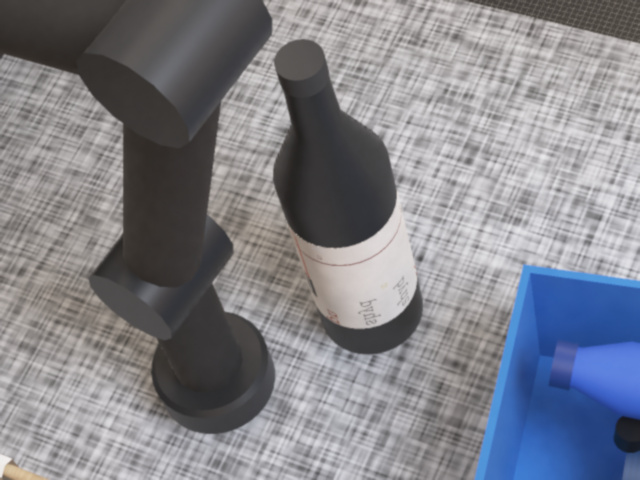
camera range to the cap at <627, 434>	104.2 centimeters
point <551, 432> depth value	115.3 centimeters
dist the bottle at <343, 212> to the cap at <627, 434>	22.4 centimeters
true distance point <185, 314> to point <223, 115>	31.7 centimeters
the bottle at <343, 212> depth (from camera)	105.2 centimeters
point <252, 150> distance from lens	132.2 centimeters
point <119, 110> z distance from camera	80.5 centimeters
